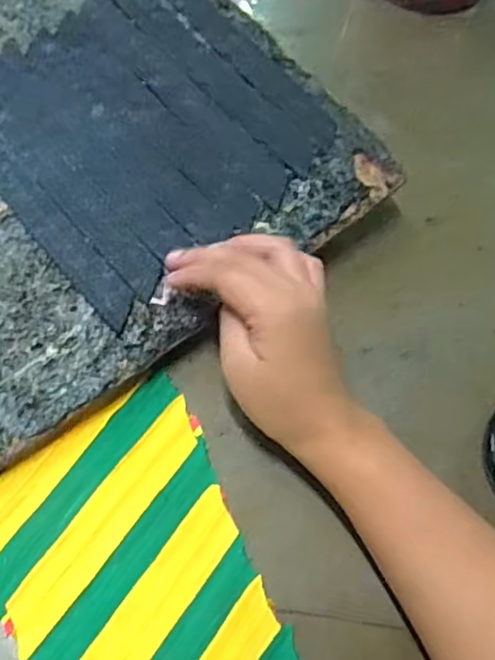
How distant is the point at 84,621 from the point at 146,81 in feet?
1.189

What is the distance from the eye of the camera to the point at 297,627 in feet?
1.033

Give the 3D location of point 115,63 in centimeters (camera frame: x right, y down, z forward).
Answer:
(-9.7, -17.9, 46.0)

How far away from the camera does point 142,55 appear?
0.465 meters

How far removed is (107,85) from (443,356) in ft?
0.965

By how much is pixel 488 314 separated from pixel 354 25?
0.954ft

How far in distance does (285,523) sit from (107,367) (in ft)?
0.463

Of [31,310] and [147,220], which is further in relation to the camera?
[147,220]

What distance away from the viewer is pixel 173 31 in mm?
477

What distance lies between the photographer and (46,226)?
0.392m

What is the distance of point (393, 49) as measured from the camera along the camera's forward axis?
595 millimetres

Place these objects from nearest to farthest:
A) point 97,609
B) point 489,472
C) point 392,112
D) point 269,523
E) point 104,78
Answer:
point 97,609
point 269,523
point 489,472
point 104,78
point 392,112

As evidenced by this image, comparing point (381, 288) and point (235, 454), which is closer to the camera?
point (235, 454)

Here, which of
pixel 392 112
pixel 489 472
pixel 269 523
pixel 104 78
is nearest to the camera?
pixel 269 523

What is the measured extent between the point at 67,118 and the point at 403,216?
25.1 cm

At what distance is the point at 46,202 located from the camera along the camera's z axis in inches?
15.80

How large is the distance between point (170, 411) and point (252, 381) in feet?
0.218

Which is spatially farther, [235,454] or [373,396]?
[373,396]

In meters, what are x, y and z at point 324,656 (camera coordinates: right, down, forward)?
(0.044, 0.178, 0.308)

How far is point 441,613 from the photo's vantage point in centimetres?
29.8

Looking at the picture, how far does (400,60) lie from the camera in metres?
0.589

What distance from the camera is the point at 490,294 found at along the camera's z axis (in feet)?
1.545

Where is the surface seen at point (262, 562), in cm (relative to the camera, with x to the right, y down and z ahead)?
(1.0, 13.4, 33.1)
